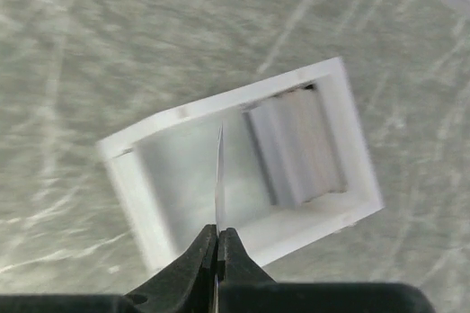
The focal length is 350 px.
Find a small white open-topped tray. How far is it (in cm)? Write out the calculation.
Position in the image: (160, 161)
Endpoints: (127, 215), (364, 141)
Size in the image = √((364 - 127)² + (215 - 141)²) = 248 px
True size ≈ 19.9 cm
Depth = focal length · true size / size in the image = 350 · 19.9 / 248 = 28.1 cm
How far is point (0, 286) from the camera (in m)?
0.268
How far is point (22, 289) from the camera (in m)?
0.272
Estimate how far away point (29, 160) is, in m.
0.269
